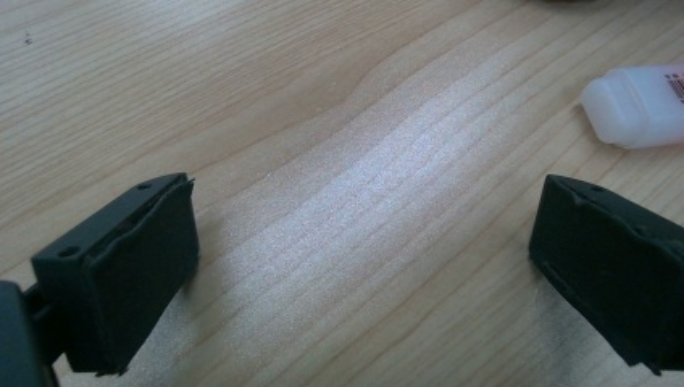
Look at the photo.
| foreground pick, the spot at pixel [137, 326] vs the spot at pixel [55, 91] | The spot at pixel [137, 326] |
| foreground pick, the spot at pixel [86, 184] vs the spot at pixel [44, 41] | The spot at pixel [86, 184] |
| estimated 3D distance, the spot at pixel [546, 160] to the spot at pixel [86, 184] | 14 cm |
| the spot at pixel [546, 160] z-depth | 11 cm |
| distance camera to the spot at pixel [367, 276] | 9 cm |
